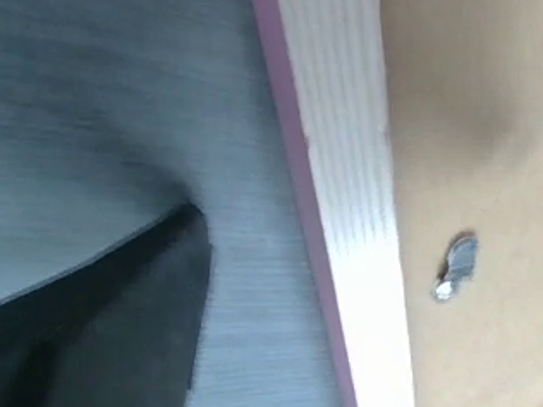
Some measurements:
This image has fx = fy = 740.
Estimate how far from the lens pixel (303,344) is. Roughly 20.2cm.
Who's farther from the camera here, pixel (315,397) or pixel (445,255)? My answer is pixel (315,397).
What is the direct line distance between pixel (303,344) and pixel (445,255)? roughly 4.6cm
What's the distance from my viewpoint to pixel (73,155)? I'd estimate 13.8cm.
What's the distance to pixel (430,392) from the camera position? 22.8cm or so.
